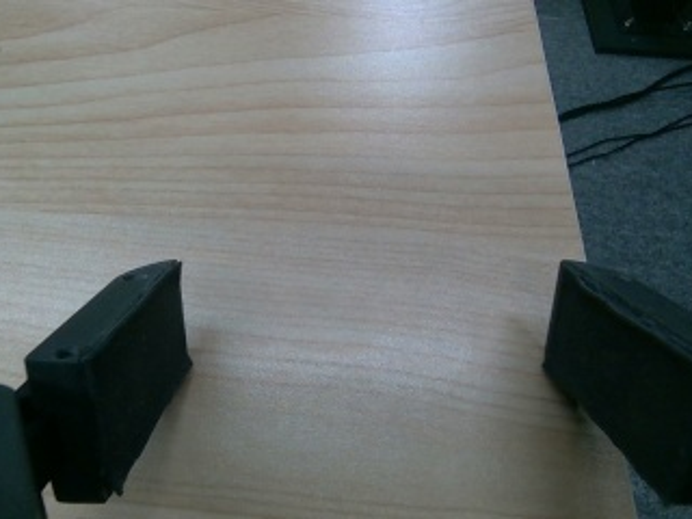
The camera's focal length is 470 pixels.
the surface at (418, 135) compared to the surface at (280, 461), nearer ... The surface at (280, 461)
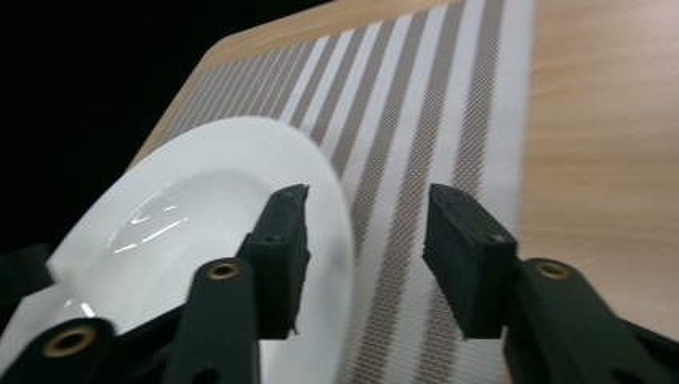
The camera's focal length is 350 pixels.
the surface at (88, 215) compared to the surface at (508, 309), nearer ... The surface at (508, 309)
